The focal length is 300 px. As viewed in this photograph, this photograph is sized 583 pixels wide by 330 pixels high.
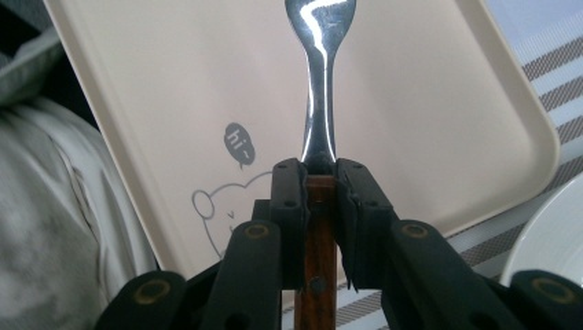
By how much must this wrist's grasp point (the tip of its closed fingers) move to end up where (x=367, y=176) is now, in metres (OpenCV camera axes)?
(0.015, -0.003, -0.020)

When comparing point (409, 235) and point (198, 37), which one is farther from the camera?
point (198, 37)

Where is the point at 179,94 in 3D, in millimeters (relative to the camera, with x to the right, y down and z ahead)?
(-85, -54, 226)

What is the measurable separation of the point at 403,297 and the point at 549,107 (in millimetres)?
207

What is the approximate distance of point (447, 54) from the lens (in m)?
0.201

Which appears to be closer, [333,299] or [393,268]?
[393,268]

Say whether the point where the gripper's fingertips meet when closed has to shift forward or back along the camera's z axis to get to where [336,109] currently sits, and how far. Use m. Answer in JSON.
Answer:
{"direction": "forward", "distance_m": 0.099}

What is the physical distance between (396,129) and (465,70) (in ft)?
0.195

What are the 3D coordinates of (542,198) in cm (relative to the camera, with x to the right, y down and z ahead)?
(16.4, 2.2, 19.3)

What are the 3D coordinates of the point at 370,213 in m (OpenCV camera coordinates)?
(0.020, 0.012, 0.074)

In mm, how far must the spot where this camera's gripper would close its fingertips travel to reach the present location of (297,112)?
112

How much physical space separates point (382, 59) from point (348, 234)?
0.164 meters

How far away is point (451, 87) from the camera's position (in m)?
0.201

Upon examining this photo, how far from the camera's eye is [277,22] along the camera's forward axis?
218 millimetres

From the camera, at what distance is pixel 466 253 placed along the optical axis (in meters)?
0.201

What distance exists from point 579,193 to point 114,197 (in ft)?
1.075

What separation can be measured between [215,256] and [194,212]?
0.036 meters

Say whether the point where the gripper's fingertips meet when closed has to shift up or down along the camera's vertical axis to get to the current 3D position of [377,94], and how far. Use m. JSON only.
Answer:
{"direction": "up", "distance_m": 0.056}

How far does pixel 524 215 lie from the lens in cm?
19.7

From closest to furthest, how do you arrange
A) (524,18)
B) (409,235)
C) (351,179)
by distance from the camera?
(409,235)
(351,179)
(524,18)

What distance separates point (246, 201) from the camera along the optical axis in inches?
8.61

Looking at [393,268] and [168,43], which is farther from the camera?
[168,43]

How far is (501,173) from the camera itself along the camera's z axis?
196 mm

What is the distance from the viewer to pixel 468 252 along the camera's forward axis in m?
0.201

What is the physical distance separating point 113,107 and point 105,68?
0.033m

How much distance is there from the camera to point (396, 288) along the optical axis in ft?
0.222

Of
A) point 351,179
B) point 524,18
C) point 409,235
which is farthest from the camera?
point 524,18
